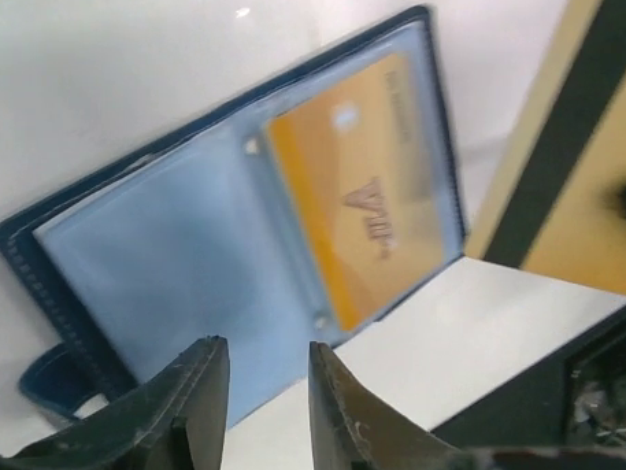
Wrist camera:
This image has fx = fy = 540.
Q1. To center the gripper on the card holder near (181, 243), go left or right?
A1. left

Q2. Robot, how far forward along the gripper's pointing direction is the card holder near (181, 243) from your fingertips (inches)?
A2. ~1.1 inches

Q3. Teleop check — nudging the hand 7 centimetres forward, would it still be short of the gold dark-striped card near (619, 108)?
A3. no

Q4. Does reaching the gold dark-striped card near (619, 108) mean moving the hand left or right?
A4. right

